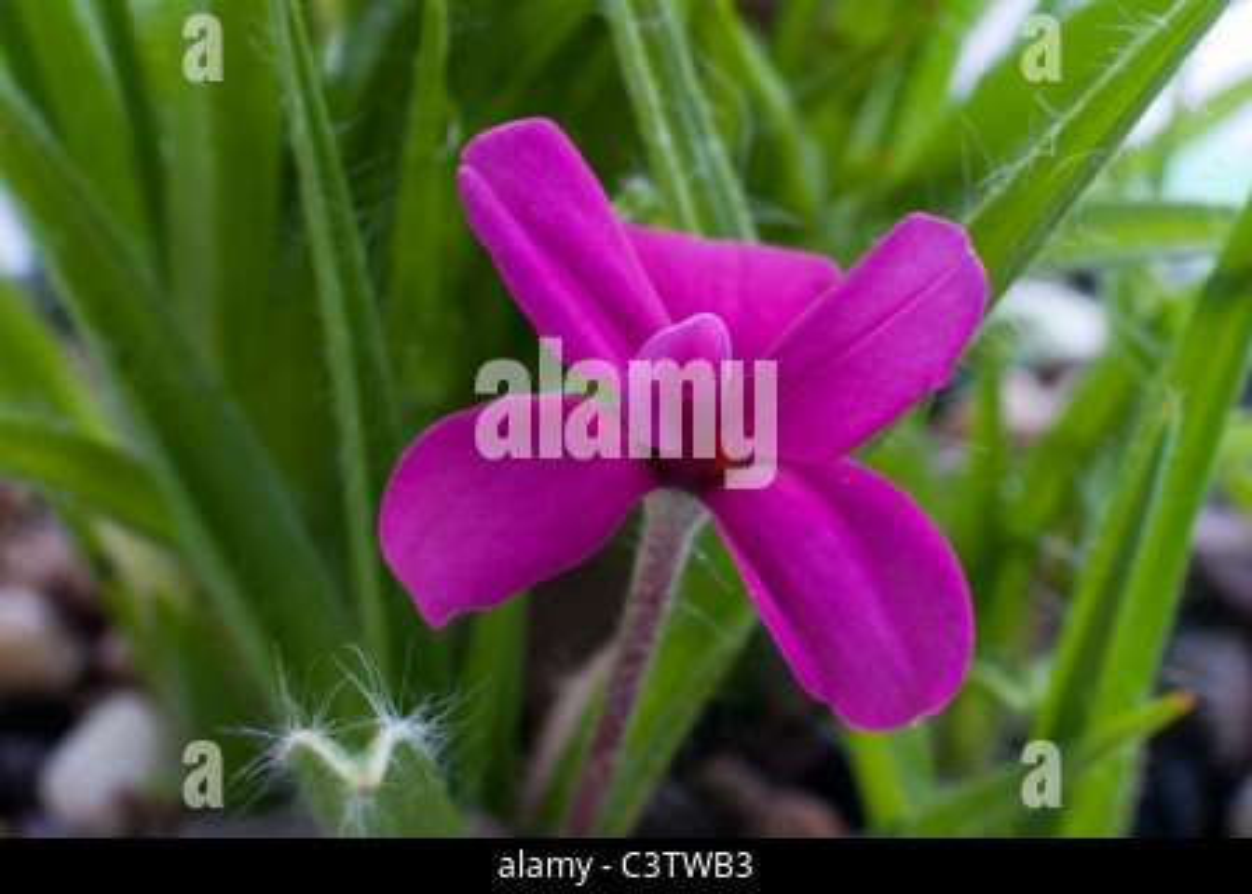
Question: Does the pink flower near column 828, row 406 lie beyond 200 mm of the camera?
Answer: nope

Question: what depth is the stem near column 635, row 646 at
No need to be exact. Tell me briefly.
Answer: Close to 101 mm.

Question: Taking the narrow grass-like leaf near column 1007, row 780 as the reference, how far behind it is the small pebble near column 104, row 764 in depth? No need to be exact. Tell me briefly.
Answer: It's 45 mm deeper.

